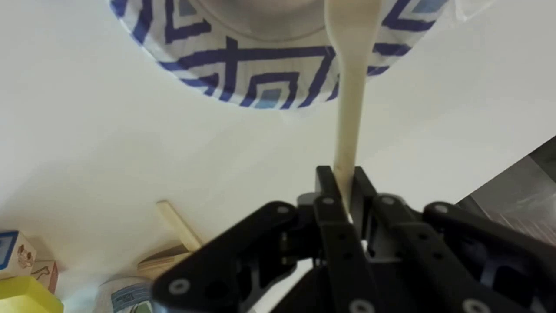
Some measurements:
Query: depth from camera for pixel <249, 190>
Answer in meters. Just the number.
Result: 0.267
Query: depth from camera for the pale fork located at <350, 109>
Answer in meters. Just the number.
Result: 0.148
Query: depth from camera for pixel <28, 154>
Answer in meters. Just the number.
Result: 0.190
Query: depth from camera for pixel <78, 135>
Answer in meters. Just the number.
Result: 0.189
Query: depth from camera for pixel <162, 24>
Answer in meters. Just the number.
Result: 0.133
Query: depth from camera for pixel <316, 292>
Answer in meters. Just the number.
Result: 0.083
